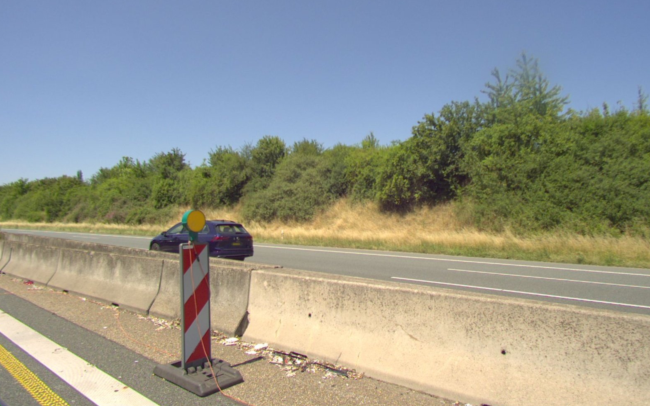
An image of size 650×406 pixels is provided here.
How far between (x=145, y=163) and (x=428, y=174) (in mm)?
52953

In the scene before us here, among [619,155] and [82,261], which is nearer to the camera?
[82,261]

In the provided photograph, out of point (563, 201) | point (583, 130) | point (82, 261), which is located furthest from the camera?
point (583, 130)

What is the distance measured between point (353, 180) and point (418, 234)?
530 inches

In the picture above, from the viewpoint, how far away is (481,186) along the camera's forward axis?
26.3m

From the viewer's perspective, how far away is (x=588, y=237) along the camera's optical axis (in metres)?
19.3

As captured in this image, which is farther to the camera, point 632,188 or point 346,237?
point 346,237

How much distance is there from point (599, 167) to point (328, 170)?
21222 millimetres

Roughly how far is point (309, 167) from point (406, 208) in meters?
12.7

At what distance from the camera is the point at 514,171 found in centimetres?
2496

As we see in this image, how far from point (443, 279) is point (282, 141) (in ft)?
114

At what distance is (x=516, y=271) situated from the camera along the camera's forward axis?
44.9 feet

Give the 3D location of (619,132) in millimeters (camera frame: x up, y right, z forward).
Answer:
(3865, 16495, 23082)

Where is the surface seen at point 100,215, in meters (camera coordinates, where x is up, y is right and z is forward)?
(-1.82, -33.32, 61.74)

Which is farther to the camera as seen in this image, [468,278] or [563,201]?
[563,201]

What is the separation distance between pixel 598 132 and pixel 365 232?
50.6 ft

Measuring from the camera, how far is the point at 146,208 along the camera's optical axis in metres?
56.3

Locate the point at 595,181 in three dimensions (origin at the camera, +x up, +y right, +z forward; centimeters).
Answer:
(107, 1391, 2118)

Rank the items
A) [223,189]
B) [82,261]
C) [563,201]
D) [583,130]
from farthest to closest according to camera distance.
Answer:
[223,189], [583,130], [563,201], [82,261]

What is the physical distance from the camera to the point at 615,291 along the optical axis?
30.3 ft

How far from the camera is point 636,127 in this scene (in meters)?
23.2

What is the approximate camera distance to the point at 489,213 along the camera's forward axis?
2423cm

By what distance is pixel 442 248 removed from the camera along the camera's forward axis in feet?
71.4
